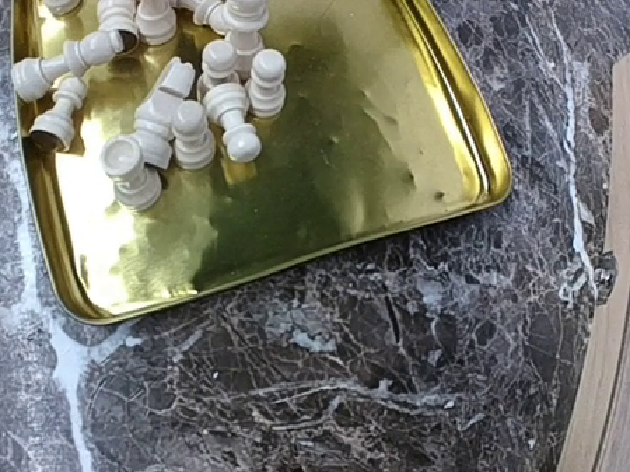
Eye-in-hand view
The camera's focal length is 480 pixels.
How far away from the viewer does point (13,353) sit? 139 millimetres
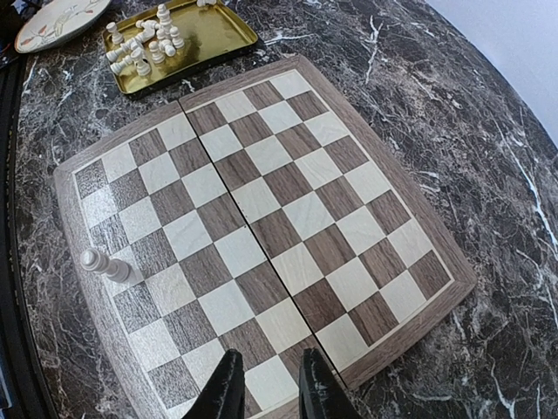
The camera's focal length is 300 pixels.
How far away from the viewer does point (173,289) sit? 202 millimetres
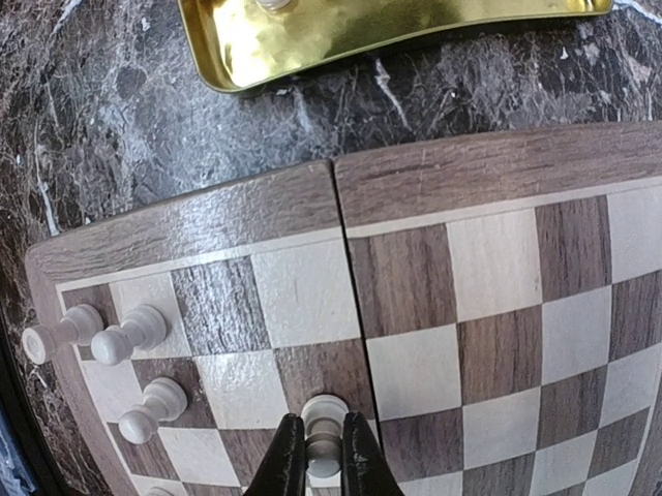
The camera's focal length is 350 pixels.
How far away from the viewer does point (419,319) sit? 102 millimetres
